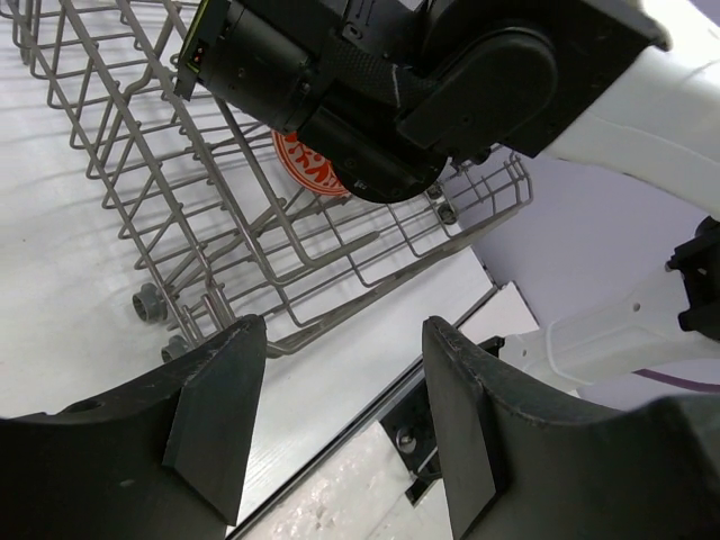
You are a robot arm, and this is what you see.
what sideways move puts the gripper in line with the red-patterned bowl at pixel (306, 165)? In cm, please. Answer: Left: 4.7 centimeters
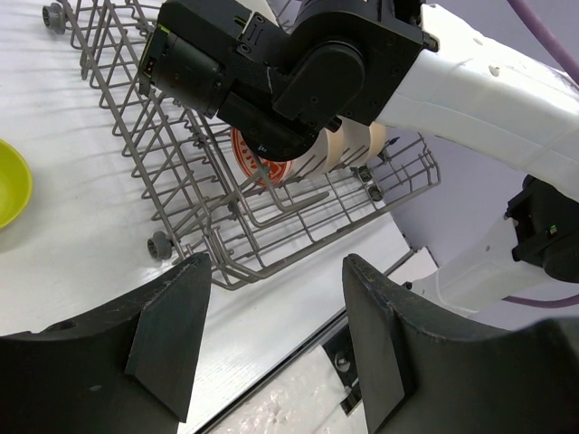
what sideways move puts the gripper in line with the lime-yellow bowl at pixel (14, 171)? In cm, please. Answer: Left: 27.1 centimeters
